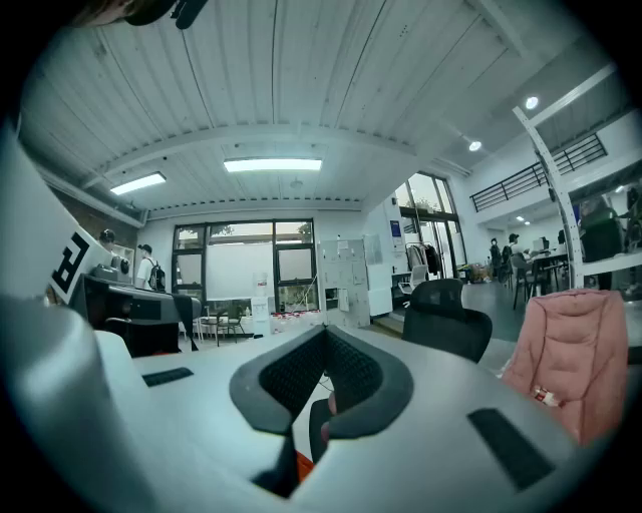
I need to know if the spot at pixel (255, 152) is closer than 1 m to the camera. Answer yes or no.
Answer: no
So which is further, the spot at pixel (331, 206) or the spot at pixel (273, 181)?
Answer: spot at pixel (331, 206)
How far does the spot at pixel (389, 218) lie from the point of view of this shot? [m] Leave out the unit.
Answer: 3.96
